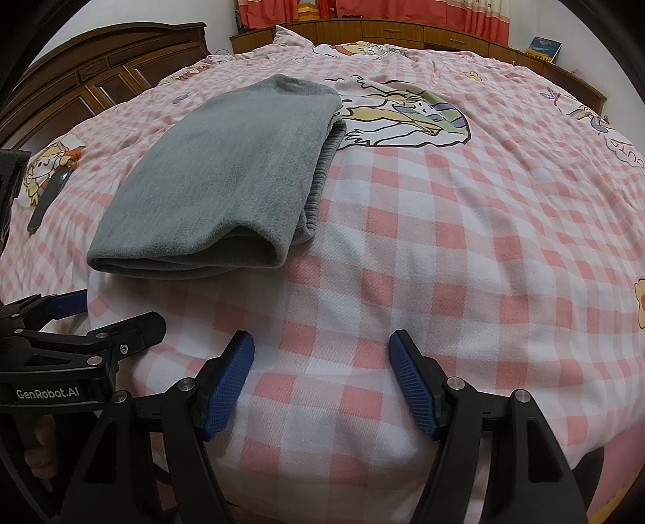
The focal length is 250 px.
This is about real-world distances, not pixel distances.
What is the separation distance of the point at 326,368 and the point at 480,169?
18.2cm

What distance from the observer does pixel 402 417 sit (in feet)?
0.256

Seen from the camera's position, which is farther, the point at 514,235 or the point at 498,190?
the point at 498,190

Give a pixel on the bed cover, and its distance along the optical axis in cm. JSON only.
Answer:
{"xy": [463, 250], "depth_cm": 11.0}

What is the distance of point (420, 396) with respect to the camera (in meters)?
0.074

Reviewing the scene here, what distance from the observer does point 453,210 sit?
12.5 cm

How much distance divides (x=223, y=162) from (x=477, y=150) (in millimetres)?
211

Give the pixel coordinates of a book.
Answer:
(542, 44)

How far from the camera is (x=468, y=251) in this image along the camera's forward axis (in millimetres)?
109

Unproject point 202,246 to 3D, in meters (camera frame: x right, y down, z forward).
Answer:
(-0.043, -0.009, 0.082)

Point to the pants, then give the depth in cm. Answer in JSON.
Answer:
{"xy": [225, 181], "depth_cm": 10.4}

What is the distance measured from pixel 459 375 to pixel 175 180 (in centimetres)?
17.6

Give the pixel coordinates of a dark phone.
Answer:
(50, 197)

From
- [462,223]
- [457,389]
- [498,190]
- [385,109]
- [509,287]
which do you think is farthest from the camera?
[385,109]

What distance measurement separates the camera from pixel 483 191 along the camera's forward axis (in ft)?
0.442

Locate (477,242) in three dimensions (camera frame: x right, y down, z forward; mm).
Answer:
(81, -15, 112)

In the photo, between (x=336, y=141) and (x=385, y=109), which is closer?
(x=336, y=141)

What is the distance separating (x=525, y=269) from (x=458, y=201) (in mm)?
57

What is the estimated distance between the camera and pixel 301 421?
0.080 meters

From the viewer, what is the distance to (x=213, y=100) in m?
0.182

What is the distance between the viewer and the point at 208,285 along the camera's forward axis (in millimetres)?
126
